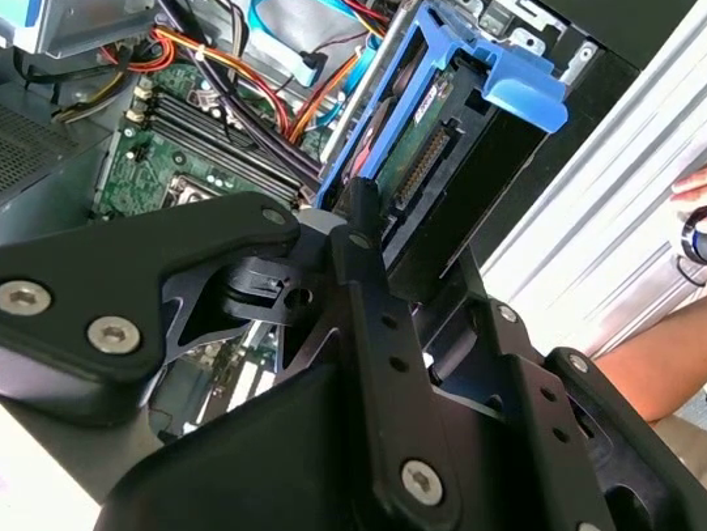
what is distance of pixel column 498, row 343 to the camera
Maybe 11.1 centimeters.

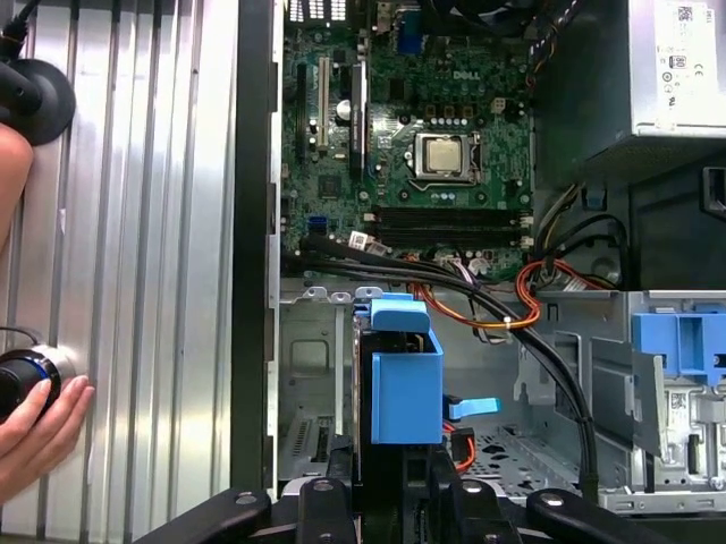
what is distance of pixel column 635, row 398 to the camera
Maybe 27.8 centimeters.

